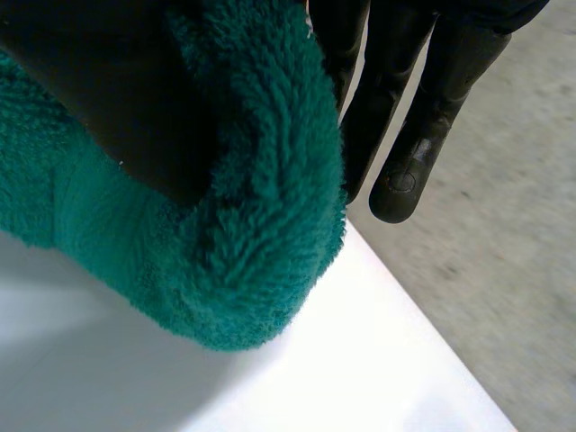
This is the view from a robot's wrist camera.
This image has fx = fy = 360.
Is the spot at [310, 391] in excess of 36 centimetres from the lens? no
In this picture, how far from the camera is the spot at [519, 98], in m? roughly 0.509 metres
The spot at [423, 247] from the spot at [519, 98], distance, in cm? roughly 25.8 centimetres
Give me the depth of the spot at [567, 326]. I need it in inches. roughly 18.6 inches
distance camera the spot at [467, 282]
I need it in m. roughly 0.532 metres
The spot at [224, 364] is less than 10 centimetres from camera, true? no
